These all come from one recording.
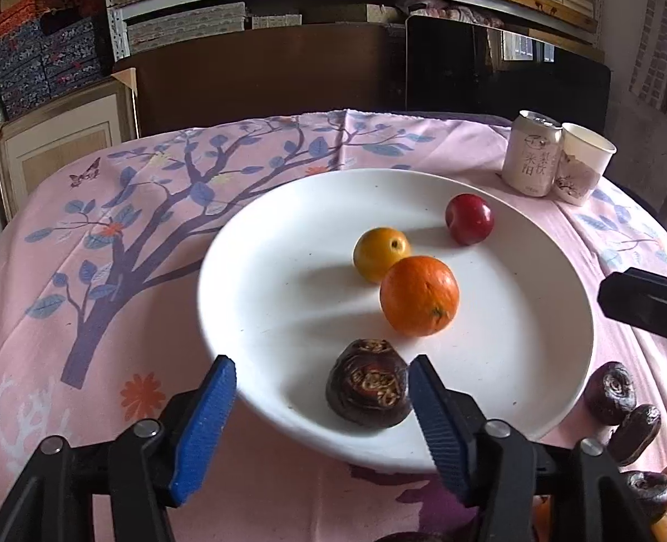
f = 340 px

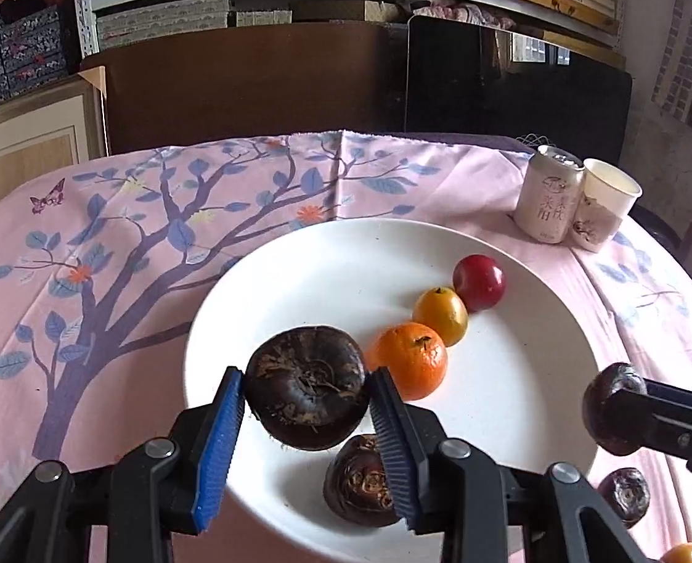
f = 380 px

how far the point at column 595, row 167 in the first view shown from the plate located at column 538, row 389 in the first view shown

29.1 centimetres

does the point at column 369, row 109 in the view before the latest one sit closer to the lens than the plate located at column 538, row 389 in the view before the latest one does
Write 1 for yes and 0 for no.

0

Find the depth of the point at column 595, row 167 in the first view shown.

29.0 centimetres

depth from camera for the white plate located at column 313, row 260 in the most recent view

28.2 centimetres

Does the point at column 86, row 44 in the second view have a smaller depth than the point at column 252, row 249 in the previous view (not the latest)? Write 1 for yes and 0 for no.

0

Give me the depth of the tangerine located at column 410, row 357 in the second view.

19.5 centimetres

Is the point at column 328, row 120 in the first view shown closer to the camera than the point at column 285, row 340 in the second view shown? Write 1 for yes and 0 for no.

0

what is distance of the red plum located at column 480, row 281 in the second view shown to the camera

25.6 centimetres

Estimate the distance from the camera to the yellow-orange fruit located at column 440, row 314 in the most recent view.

23.0 centimetres

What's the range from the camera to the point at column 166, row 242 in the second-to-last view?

27.4 centimetres

